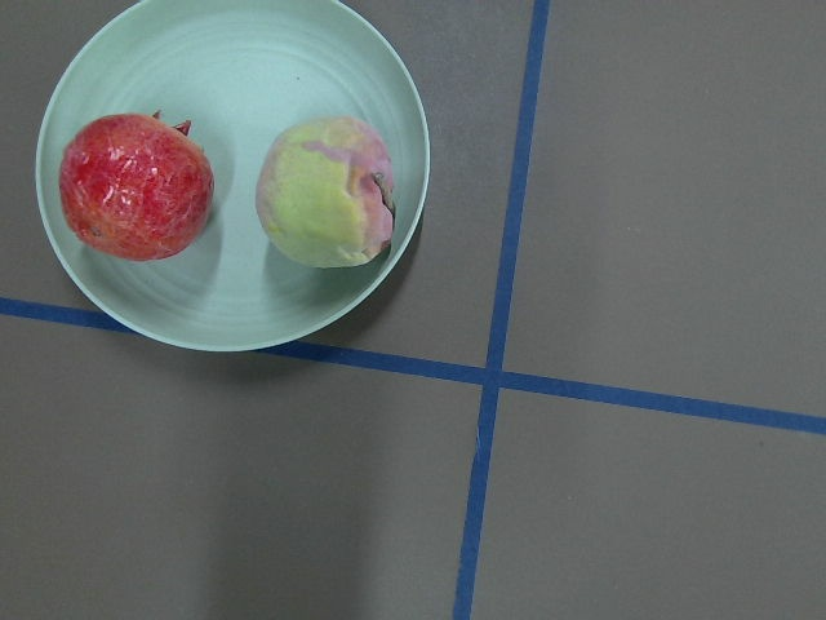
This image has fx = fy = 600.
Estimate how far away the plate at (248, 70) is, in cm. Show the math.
Actual span ≈ 22.6 cm
Edge pixels: (36, 175), (427, 175)
Span in the image = 427 − 36 = 391 px
Distance = focal length × actual span ÷ span in the image = 600 × 22.6 ÷ 391 = 34.7 cm
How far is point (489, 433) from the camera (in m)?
0.358
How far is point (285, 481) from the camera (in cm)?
35.3
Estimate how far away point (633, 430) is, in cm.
35.9
